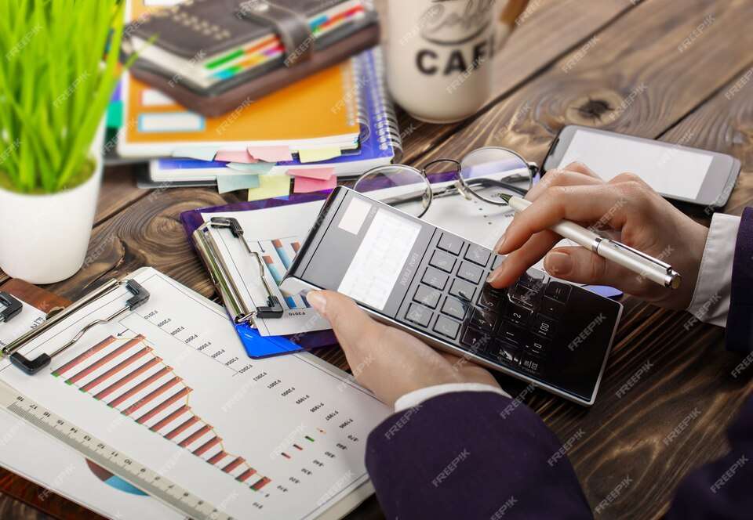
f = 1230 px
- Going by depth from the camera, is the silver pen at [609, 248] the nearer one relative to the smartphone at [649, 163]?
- Yes.
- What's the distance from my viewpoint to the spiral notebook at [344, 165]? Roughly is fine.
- 84 cm.
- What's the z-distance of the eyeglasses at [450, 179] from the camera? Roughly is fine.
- 84 cm.
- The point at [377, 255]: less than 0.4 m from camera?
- No.
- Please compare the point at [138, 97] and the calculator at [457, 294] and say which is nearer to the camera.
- The calculator at [457, 294].
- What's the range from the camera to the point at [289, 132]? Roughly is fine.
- 85 cm.
